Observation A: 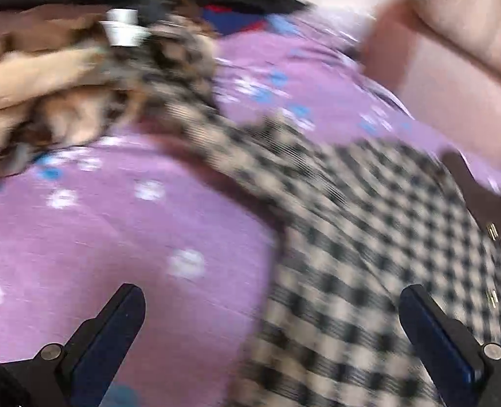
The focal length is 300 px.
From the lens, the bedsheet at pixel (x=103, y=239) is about 21 cm away.
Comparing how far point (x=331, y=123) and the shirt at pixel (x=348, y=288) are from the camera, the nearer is the shirt at pixel (x=348, y=288).
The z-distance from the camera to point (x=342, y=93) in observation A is 46 cm.
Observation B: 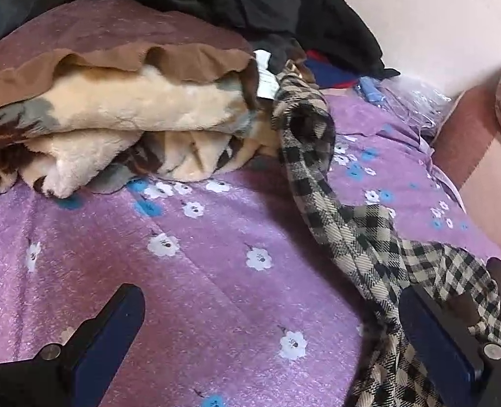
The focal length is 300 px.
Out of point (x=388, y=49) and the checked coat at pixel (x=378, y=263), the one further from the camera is point (x=388, y=49).
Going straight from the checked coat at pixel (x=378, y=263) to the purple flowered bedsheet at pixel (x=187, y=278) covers 15 cm.
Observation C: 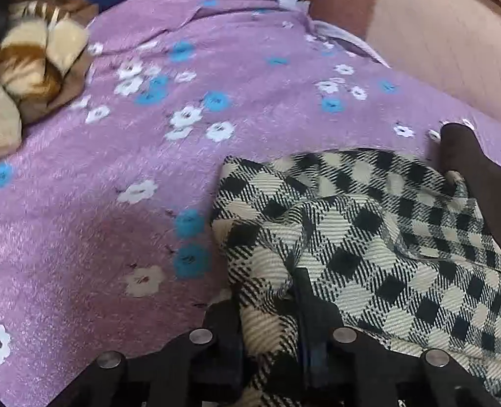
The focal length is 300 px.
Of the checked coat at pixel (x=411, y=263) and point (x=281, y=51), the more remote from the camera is point (x=281, y=51).
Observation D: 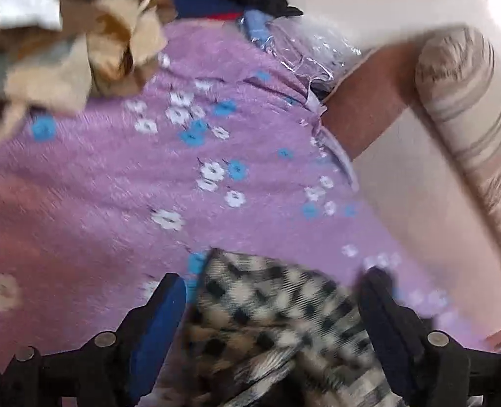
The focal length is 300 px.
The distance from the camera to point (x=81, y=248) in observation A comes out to 20 cm.
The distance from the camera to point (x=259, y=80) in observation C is 26 cm.
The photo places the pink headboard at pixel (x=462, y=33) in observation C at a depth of 29 cm.
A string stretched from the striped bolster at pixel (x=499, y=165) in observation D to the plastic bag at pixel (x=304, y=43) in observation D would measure 43 cm.
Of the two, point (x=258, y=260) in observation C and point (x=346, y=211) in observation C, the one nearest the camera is point (x=258, y=260) in observation C.
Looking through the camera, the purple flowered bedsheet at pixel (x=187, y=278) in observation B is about 22 cm away.
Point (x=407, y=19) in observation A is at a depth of 46 cm.
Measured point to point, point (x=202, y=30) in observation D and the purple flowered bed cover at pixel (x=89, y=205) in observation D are 27 cm apart.
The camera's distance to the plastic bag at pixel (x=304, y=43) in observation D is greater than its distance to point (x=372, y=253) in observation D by 10 cm.
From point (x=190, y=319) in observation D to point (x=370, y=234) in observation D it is 32 cm.
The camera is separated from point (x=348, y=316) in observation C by 13 cm.
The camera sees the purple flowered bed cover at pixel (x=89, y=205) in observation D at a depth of 19 cm.
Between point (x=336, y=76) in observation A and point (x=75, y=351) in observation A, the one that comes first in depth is point (x=75, y=351) in observation A.
